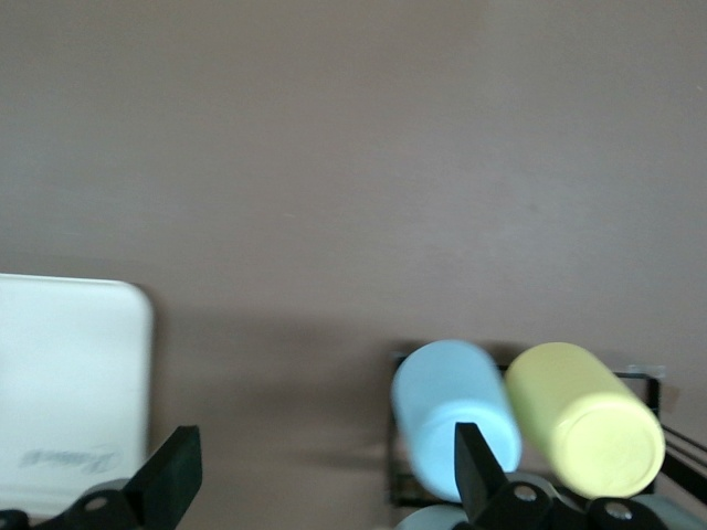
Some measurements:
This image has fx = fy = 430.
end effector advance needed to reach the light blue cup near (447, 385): 0.089 metres
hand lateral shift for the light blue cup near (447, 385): 0.064 metres to the right
